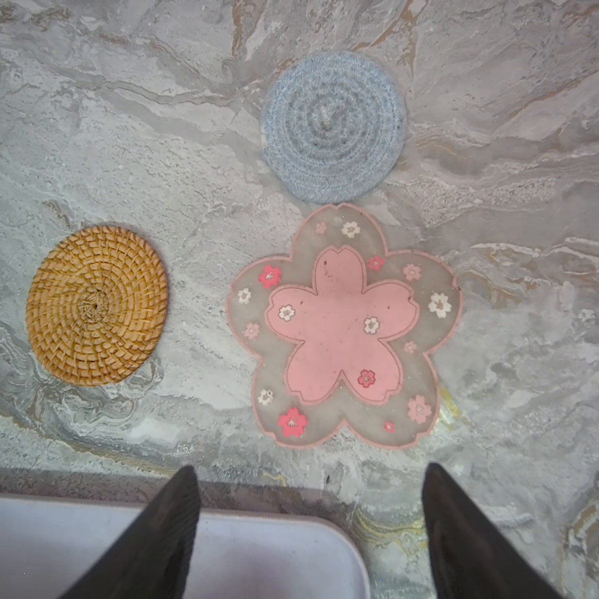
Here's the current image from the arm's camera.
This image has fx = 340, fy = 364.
With the pale blue knitted coaster at [333, 113] as the reference, is the rattan coaster at [97, 304] to its left or right in the image?
Answer:
left
Which vertical direction in the frame gets the rattan coaster at [97, 304] over to the pale blue knitted coaster at [333, 113]?
Answer:
up
Is the pale blue knitted coaster at [333, 113] too wide to fit in a gripper that opens to 60 millimeters? Write 1 for yes and 0 for no.
Answer:
1
